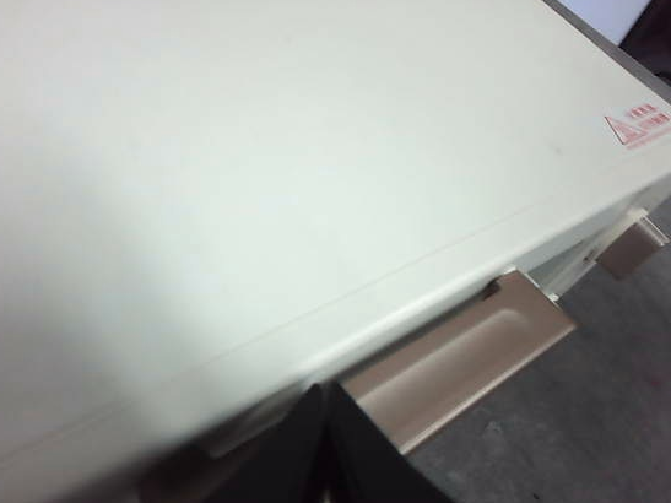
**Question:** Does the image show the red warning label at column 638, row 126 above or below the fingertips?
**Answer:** above

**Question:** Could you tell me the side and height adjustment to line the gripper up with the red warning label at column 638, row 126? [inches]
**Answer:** 5.2 to the right / 1.7 up

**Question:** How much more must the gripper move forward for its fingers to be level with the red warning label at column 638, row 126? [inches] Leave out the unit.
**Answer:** 5.5

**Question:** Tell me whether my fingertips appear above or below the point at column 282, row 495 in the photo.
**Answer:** above

